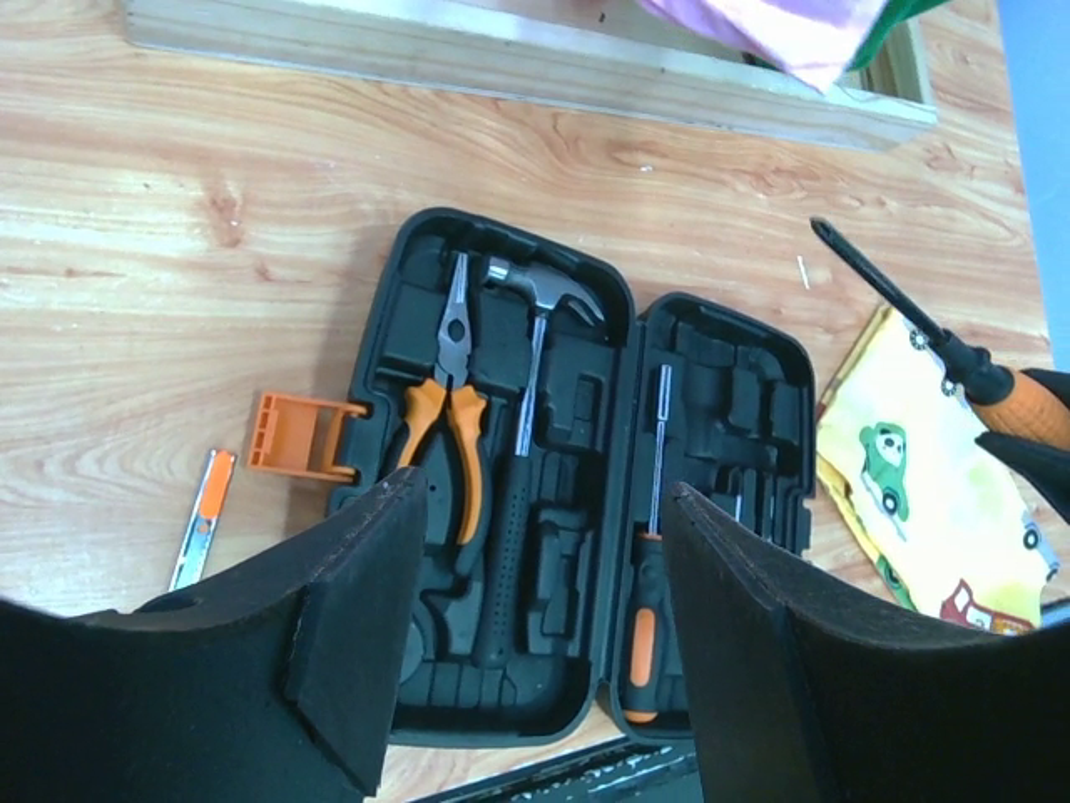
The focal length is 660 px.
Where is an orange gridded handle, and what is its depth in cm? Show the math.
Position in the image: (1030, 414)
Edges: (1018, 436), (1032, 379)
Apparent span = √((1032 − 1018)² + (436 − 379)²) = 59 px
True span ≈ 2.4 cm
Distance = focal length × true span / apparent span = 660 × 2.4 / 59 = 26.8 cm
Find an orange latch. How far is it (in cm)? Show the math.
Position in the image: (288, 439)
Edges: (302, 475), (313, 399)
Apparent span = √((313 − 302)² + (475 − 399)²) = 77 px
True span ≈ 3.6 cm
Distance = focal length × true span / apparent span = 660 × 3.6 / 77 = 30.9 cm
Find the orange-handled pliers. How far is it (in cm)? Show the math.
Position in the image: (425, 400)
Edges: (406, 396), (484, 399)
Apparent span = √((484 − 406)² + (399 − 396)²) = 78 px
True span ≈ 3.9 cm
Distance = focal length × true span / apparent span = 660 × 3.9 / 78 = 33.0 cm
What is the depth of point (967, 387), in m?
0.26
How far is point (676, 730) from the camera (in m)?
0.36
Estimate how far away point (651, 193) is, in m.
0.44
